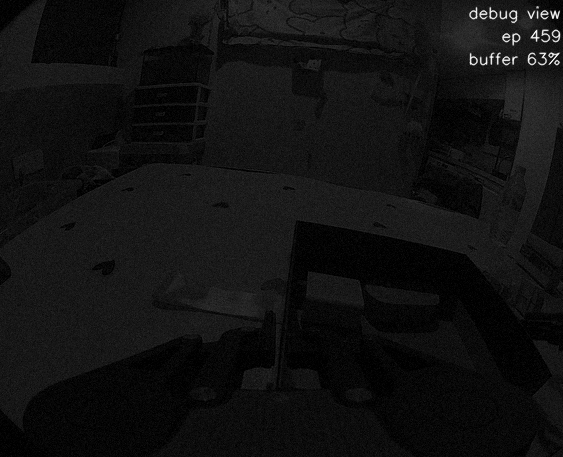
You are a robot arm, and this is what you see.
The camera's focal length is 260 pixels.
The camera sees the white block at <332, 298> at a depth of 21.5 cm.
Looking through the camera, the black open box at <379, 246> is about 24.9 cm away.
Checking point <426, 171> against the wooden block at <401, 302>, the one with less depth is the wooden block at <401, 302>.
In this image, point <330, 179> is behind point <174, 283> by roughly 108.6 cm.
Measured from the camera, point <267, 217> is 42.7 cm away.
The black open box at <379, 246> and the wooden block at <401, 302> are 6.0 cm apart.
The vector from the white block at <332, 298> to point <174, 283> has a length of 14.4 cm.
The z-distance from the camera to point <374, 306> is 23.1 cm.
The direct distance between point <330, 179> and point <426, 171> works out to 53.7 cm.
